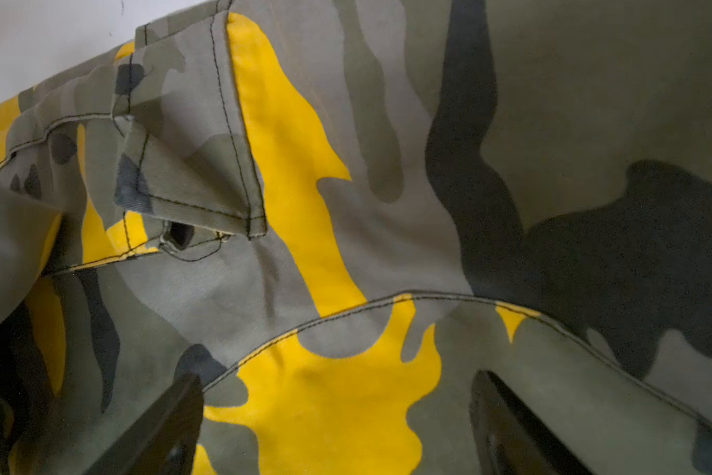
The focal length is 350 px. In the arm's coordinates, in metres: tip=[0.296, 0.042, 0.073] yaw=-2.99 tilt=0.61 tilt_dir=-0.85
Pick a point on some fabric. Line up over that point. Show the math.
Fabric: pixel (465, 153)
Going straight down, the gripper lands at: (372, 331)
Offset right in the image ≈ 0.035 m
Offset up in the image ≈ 0.063 m
Image right, in the arm's axes = (cos(yaw), sin(yaw)) = (cos(-2.99), sin(-2.99)) = (-0.989, -0.151)
Image up, in the arm's axes = (-sin(yaw), cos(yaw)) = (0.151, -0.989)
Move = offset right × image right + offset up × image up = 0.035 × (-0.989, -0.151) + 0.063 × (0.151, -0.989) = (-0.025, -0.068) m
Goal = tip + move = (0.296, 0.042) + (-0.025, -0.068) = (0.271, -0.026) m
Length of the move = √((-0.025)² + (-0.068)²) = 0.072 m
Lined up already (within 0.02 m)? 0.072 ≥ 0.02, so no
